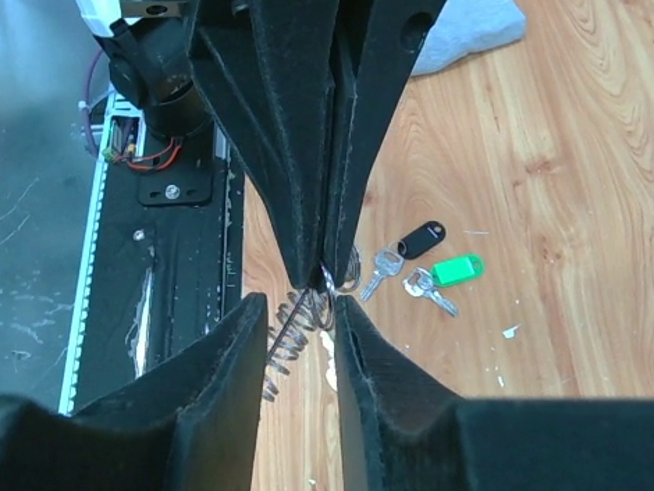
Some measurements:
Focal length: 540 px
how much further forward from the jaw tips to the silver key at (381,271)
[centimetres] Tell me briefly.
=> Approximately 20.3 cm.
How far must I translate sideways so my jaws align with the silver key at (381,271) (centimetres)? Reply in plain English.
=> 5.8 cm right to line up with the silver key at (381,271).
